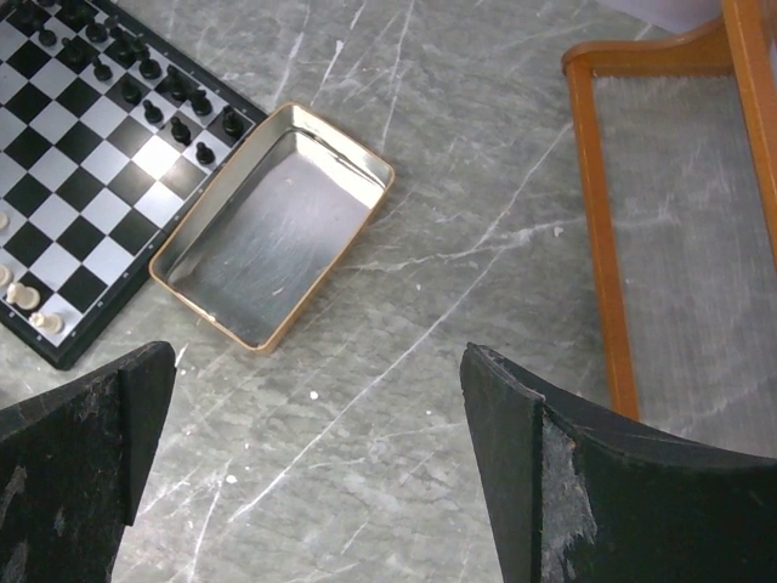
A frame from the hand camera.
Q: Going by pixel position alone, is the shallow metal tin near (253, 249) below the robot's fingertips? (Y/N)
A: N.
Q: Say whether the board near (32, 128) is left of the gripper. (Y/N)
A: Y
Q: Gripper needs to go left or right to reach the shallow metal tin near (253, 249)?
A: I'd say left.
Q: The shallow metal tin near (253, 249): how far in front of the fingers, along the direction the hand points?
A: The shallow metal tin near (253, 249): 244 mm.
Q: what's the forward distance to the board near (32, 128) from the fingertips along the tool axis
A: The board near (32, 128) is 328 mm ahead.
